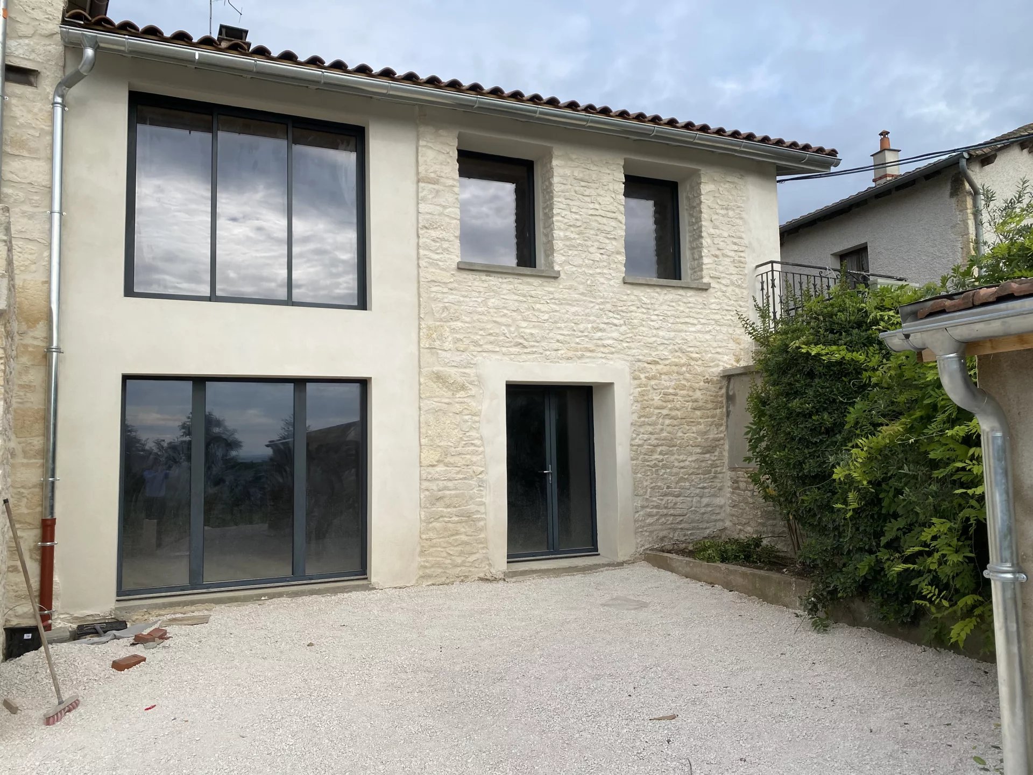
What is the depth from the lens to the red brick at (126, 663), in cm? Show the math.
Edge pixels: (111, 667), (145, 657)
Actual size across the view ≈ 24.3 cm
Apparent size = √((145 - 111)² + (667 - 657)²) = 35 px
Focal length ≈ 700 px
Depth = focal length · actual size / apparent size = 700 · 24.3 / 35 = 486.0 cm
